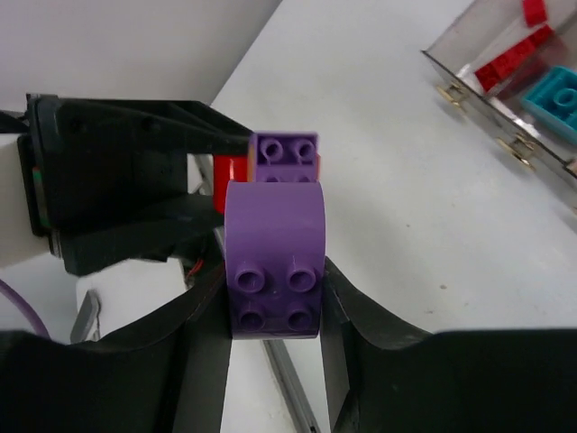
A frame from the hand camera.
Would the gripper, opening to 70 mm, be too small for the purple brick located at [273, 220]? Yes or no?
no

To end up at the red lego located at [534, 17], should the purple brick located at [273, 220] be nudged left or right?
right

Would getting the red lego located at [534, 17] to the purple brick located at [273, 220] involve moving it closer to the camera or farther from the camera?
closer

vertically in the picture, does the purple brick located at [273, 220] go down or up to reach the red lego located at [534, 17]?
up

